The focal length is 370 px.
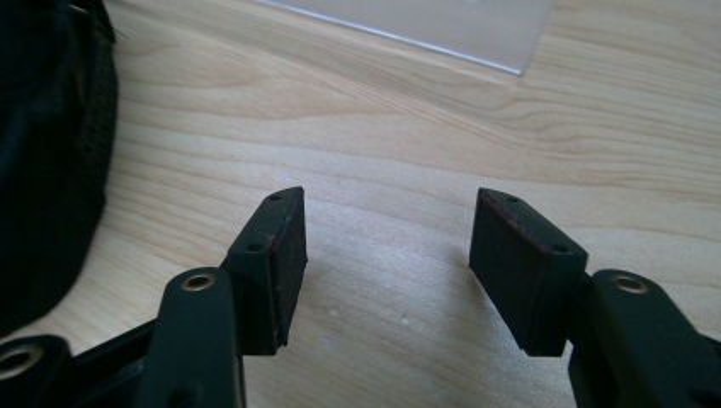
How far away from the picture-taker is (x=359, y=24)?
0.567 feet

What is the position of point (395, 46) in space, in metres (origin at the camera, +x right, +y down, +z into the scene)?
(0.016, -0.071, 0.166)

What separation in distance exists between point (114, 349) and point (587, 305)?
0.274ft

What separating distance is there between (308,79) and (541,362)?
0.133m

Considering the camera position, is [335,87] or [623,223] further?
[335,87]

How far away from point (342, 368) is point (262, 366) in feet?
0.073

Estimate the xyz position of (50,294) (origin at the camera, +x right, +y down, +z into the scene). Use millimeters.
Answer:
(-92, 27, 108)

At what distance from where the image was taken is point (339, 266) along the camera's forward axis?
117 millimetres

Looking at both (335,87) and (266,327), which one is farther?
(335,87)

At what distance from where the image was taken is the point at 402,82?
155 mm

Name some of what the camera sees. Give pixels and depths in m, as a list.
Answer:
- cap [48, 160]: 0.101 m

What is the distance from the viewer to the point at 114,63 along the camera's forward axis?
166 mm

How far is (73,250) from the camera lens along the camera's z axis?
4.49 inches

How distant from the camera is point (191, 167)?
0.449 feet

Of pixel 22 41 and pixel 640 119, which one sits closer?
pixel 22 41

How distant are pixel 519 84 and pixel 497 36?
0.029 m

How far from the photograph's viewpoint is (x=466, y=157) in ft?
0.448

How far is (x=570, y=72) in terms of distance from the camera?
0.157 metres
